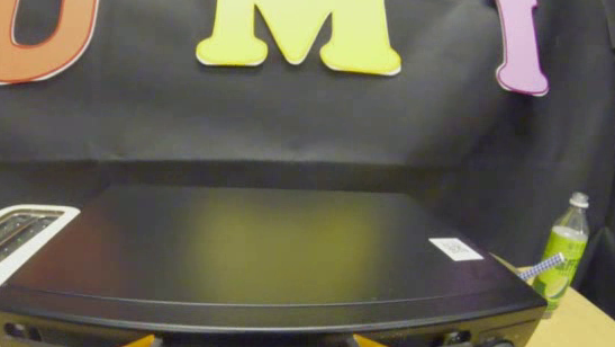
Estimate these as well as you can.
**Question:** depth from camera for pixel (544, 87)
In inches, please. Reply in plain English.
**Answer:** Looks like 27.8 inches.

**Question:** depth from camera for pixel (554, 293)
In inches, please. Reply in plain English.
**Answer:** Looks like 17.8 inches.

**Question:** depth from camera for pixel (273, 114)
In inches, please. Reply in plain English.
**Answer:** Looks like 24.9 inches.

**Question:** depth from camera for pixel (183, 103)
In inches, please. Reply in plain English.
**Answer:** Looks like 23.8 inches.

